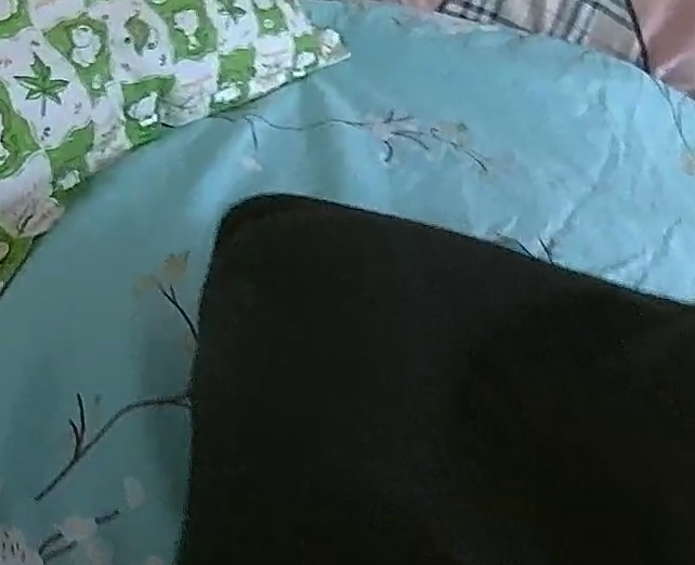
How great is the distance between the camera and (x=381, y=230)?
198 mm

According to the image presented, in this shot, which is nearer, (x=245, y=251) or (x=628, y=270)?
(x=245, y=251)

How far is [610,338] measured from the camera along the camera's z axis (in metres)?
0.182

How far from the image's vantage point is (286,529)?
0.401 ft

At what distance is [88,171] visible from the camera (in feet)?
1.025

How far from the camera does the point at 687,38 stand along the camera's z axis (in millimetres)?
477

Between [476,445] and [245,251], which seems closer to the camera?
[476,445]

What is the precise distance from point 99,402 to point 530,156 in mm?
316

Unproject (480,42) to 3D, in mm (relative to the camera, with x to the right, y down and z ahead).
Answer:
(101, -187, 486)

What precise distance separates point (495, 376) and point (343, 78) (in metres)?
0.342

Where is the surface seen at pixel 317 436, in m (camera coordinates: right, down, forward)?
(-0.006, 0.033, 0.141)

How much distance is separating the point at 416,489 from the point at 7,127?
0.770 feet

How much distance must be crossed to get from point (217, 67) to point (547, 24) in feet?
0.946

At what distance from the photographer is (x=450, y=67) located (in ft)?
1.545

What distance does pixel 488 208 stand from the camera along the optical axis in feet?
1.177

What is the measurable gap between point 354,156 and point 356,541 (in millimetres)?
281

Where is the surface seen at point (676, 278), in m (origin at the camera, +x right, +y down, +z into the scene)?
(0.186, -0.009, 0.348)

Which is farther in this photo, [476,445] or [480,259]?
[480,259]

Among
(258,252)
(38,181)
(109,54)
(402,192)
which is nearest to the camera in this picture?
(258,252)

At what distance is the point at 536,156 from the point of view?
423 mm

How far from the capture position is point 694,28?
0.471 m

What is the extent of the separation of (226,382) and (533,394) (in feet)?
0.252

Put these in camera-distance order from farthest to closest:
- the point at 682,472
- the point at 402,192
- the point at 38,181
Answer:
1. the point at 402,192
2. the point at 38,181
3. the point at 682,472
